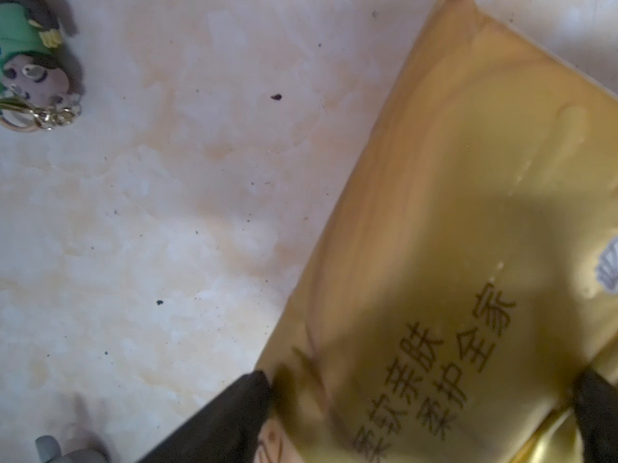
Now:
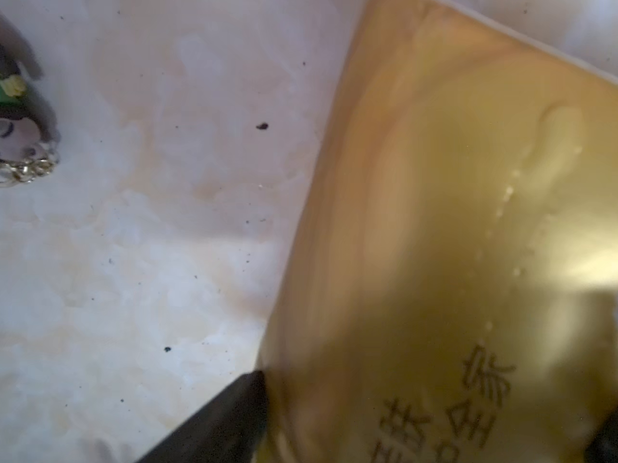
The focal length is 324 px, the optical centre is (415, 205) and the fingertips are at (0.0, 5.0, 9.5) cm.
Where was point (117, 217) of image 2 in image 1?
[128, 170]
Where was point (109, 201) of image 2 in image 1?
[123, 153]
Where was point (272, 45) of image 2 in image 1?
[293, 27]
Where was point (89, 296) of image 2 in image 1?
[89, 245]
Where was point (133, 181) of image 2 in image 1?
[149, 137]
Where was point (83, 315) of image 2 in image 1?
[80, 264]
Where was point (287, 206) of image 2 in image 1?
[290, 171]
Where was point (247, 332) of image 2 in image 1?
[239, 289]
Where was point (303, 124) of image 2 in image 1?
[313, 98]
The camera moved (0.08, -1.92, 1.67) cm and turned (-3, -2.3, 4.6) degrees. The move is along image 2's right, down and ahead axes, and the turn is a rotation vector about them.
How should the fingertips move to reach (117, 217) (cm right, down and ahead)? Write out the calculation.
In image 1: (128, 170)
Lens distortion: small, but non-square pixels can throw off triangulation
Estimated depth ≈ 15.4 cm
Right of the camera = (x - centre x) × depth / focal length = (117 - 415) × 15.4 / 324 = -14.2 cm
Down from the camera = (y - centre y) × depth / focal length = (217 - 205) × 15.4 / 324 = 0.6 cm
Offset = (right, down, depth) - fingertips = (-14.2, 0.6, 15.4) - (0.0, 5.0, 9.5) = (-14.2, -4.4, 5.9) cm
Between the fingers? no
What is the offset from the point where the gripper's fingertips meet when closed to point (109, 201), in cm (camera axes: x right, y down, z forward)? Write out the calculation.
In image 1: (123, 153)
Lens distortion: small, but non-square pixels can throw off triangulation
Estimated depth ≈ 15.2 cm
Right of the camera = (x - centre x) × depth / focal length = (109 - 415) × 15.2 / 324 = -14.4 cm
Down from the camera = (y - centre y) × depth / focal length = (201 - 205) × 15.2 / 324 = -0.2 cm
Offset = (right, down, depth) - fingertips = (-14.4, -0.2, 15.2) - (0.0, 5.0, 9.5) = (-14.4, -5.2, 5.7) cm
Between the fingers? no
